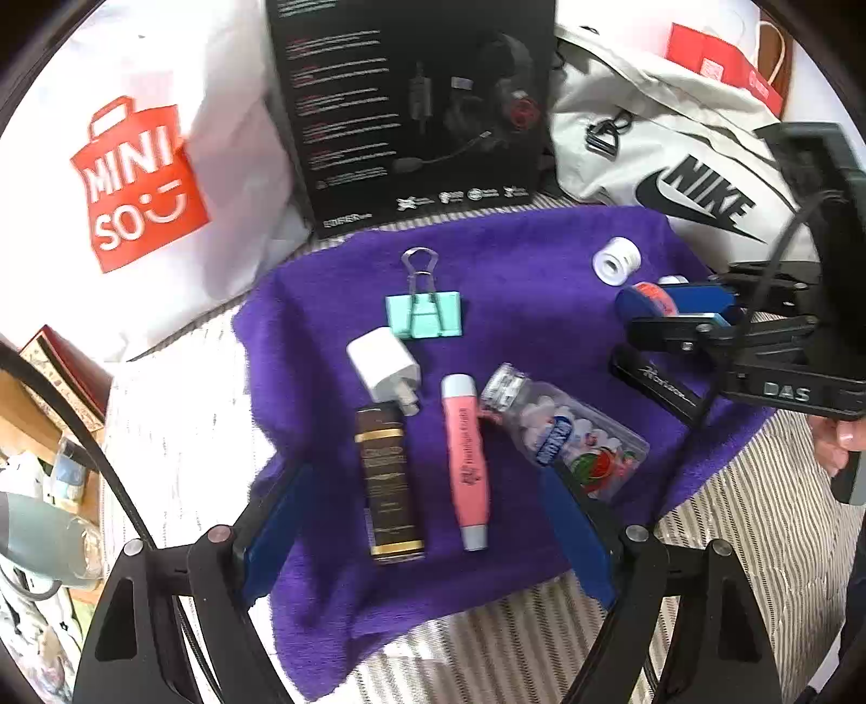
If you tore the picture into two strips with a vertical tear separating the pink tube at pixel <465, 460> from the white roll, which strip would the white roll be on, the left or right strip?
Right.
Moving the black box at pixel <660, 386> away from the photo's centre by pulling: which side is the puller on, right or left?
Right.
If the image were rotated 180 degrees, which side of the white roll would the pink tube at pixel <465, 460> be on, left or right?
Right.
